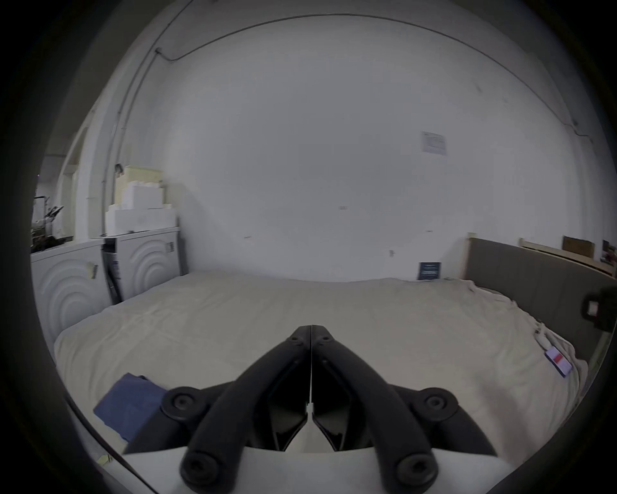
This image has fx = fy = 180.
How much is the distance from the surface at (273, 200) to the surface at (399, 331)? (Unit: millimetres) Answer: 1028 millimetres
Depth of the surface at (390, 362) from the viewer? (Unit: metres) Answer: 0.412 metres
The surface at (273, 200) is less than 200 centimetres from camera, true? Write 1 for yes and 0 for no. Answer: 1
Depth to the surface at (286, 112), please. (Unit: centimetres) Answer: 105.3 centimetres
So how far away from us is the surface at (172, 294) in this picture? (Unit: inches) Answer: 30.3 inches
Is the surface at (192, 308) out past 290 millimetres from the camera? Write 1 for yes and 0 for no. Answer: 1
